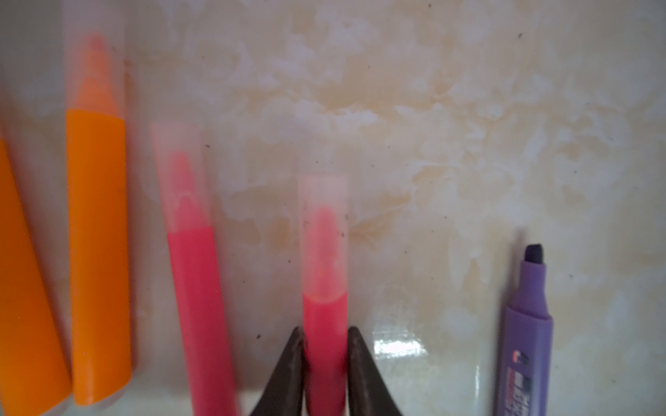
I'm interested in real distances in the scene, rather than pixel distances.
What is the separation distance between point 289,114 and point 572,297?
148mm

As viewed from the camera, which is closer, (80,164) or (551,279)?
(80,164)

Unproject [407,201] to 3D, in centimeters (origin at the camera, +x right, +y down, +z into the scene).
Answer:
(3.5, -0.3, 9.8)

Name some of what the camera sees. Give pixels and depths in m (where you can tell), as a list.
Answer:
- pink-red pen [324, 324]: 0.083 m
- clear pen cap [323, 216]

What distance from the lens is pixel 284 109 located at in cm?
9.3

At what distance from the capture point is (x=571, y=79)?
3.94 inches

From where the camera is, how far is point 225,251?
94mm

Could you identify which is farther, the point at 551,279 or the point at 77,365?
the point at 551,279

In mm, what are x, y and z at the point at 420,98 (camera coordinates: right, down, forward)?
(40, -42, 96)

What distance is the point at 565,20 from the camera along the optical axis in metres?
0.099

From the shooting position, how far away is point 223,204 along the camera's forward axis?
0.305 ft

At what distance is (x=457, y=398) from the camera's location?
10.5cm

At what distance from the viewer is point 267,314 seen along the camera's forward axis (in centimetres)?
9.7

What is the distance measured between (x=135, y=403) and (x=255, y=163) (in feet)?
0.341

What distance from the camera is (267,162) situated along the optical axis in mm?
93

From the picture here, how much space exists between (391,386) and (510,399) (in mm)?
49

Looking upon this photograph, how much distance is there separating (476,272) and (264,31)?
0.421 ft
